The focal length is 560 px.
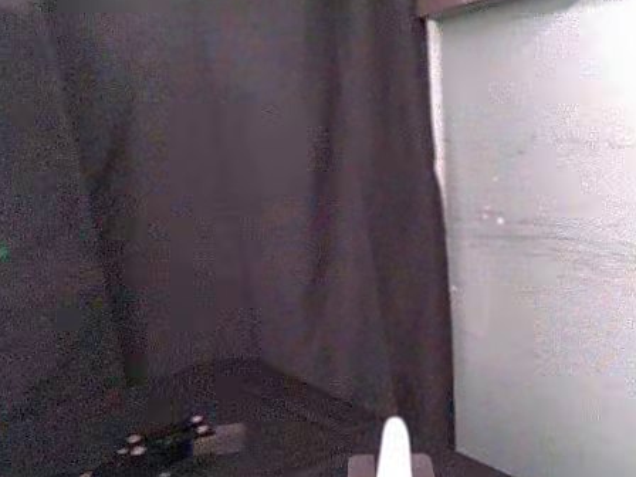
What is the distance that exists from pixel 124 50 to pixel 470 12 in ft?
1.512

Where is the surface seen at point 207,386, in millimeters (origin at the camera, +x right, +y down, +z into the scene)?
(-146, 198, 746)

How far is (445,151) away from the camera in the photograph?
85.5 cm

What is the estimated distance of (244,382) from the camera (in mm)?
747

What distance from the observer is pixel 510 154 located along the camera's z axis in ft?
2.522

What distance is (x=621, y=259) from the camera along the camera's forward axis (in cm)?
67.0

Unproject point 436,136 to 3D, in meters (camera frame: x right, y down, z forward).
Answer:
(0.180, -0.154, 0.847)

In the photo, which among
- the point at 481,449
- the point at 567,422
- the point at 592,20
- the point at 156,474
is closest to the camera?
the point at 156,474

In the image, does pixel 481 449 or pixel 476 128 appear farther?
pixel 481 449

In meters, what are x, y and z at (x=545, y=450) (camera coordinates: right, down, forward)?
(0.340, 0.317, 0.799)

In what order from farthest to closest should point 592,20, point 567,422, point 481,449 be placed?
point 481,449, point 567,422, point 592,20

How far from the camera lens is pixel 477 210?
828 mm

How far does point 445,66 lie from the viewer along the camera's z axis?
2.721 feet

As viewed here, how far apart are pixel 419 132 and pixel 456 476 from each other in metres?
0.506

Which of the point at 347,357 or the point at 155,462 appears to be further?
the point at 347,357

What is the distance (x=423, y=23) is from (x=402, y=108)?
12.6 centimetres

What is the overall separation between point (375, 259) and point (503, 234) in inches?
7.76

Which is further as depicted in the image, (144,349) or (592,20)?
(144,349)

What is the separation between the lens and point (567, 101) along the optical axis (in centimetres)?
69.3

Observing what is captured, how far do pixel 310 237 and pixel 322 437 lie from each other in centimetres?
33.9

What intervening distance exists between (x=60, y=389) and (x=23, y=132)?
0.324 meters

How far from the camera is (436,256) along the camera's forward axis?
847 millimetres

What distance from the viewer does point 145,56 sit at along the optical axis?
0.716 metres
